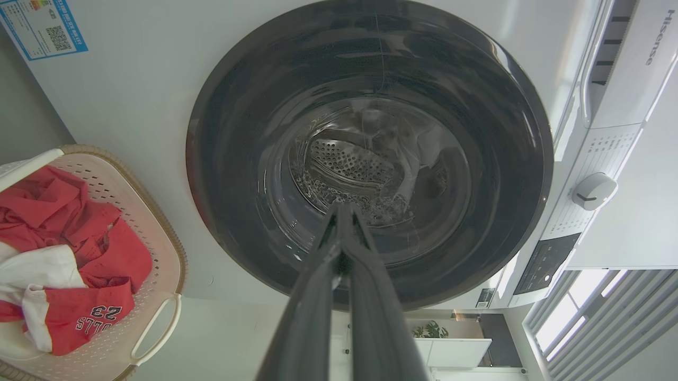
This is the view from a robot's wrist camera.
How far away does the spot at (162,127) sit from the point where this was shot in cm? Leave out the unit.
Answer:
34.7
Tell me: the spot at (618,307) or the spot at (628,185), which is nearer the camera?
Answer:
spot at (628,185)
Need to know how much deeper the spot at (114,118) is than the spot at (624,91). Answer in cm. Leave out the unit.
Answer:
5.1
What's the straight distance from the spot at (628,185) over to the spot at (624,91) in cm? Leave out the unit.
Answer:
19.6
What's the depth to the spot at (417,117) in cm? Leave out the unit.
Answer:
31.6
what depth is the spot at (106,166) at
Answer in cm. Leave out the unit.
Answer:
33.9
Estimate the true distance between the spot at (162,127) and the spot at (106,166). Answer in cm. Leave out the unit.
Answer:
9.4
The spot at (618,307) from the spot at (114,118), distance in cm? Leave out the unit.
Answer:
245.4
